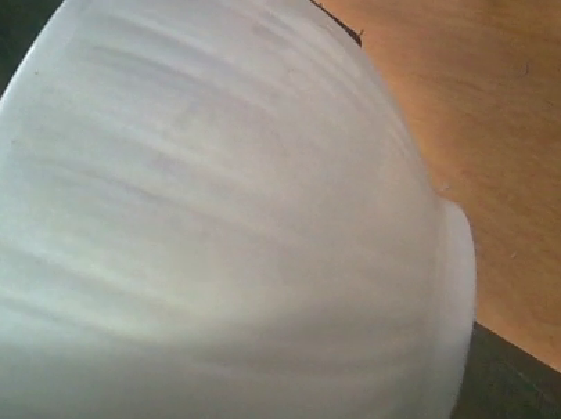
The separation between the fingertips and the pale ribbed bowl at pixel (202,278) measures 0.038 metres.
